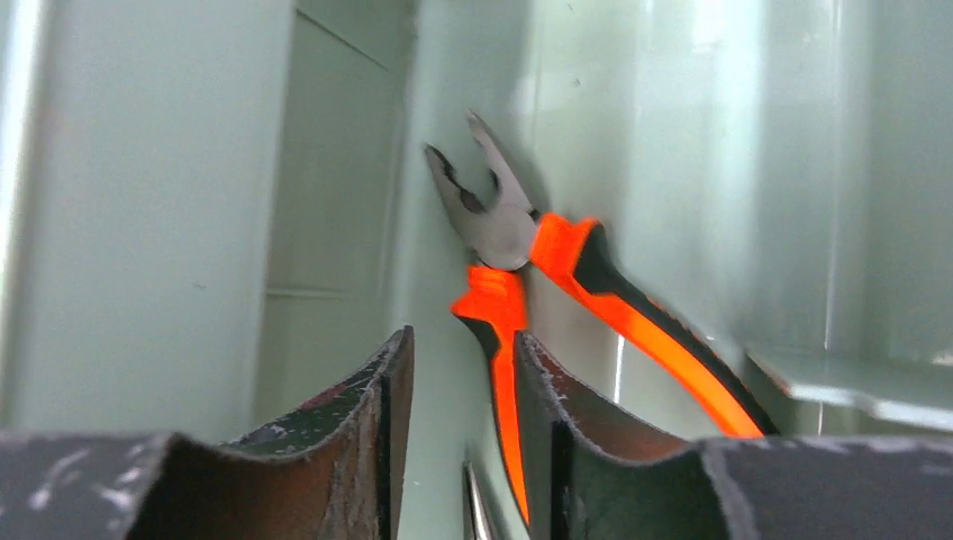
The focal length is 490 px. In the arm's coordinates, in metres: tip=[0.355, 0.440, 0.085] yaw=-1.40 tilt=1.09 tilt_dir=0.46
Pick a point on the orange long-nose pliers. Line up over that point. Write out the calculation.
Orange long-nose pliers: pixel (514, 236)
Spot straight below the gripper: (532, 341)
Gap right in the picture: about -0.002 m
Gap up in the picture: about 0.041 m
Picture right, in the arm's axes = (cos(yaw), sin(yaw)) = (cos(-1.40), sin(-1.40)) = (0.170, -0.985)
Picture up, in the arm's axes = (-sin(yaw), cos(yaw)) = (0.985, 0.170)
Move = gap right * picture right + gap up * picture up = -0.002 * (0.170, -0.985) + 0.041 * (0.985, 0.170) = (0.040, 0.009) m
New position = tip + move = (0.355, 0.440) + (0.040, 0.009) = (0.395, 0.449) m
Distance to move = sqrt(0.040^2 + 0.009^2) = 0.041 m
Already lined up (within 0.02 m)? 0.041 >= 0.02, so no
